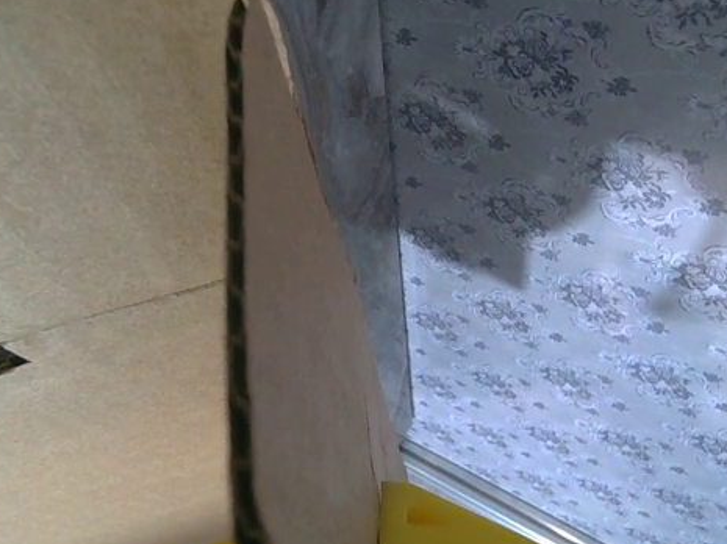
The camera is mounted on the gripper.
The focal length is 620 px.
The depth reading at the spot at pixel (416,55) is 380 mm.
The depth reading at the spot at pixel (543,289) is 468 mm.
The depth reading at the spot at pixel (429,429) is 772 mm.
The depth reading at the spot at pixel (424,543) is 71 mm.
